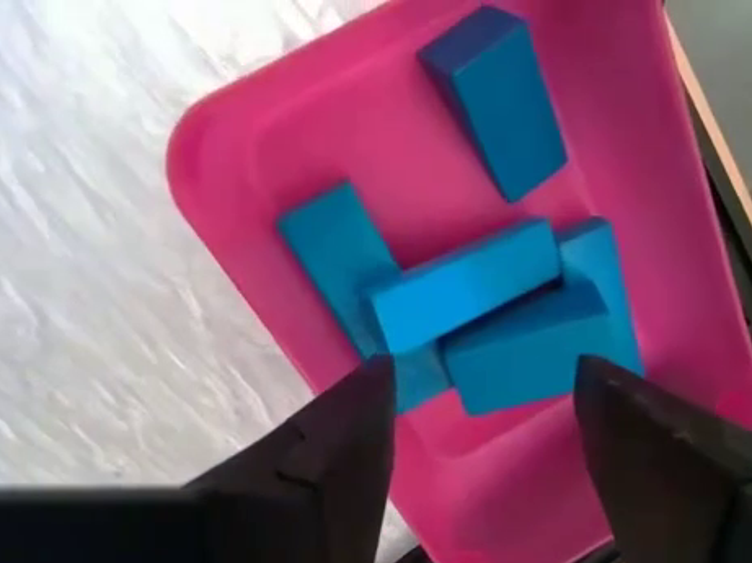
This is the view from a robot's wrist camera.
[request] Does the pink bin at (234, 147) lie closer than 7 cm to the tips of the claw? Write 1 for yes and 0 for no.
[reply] 0
